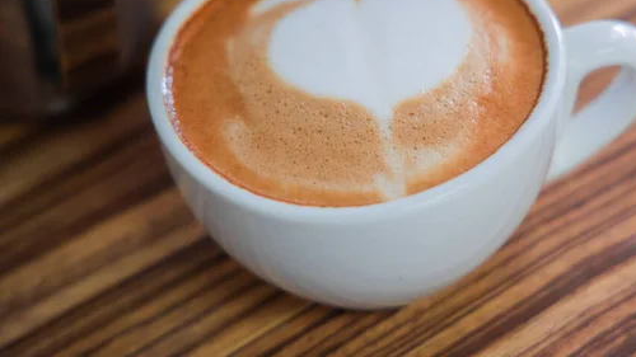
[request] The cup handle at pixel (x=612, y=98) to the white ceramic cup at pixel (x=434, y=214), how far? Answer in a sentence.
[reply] The 3D distance between the cup handle at pixel (x=612, y=98) and the white ceramic cup at pixel (x=434, y=214) comes to 67mm.
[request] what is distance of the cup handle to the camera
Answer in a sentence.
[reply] Seen from the camera, the cup handle lies at a depth of 341mm.
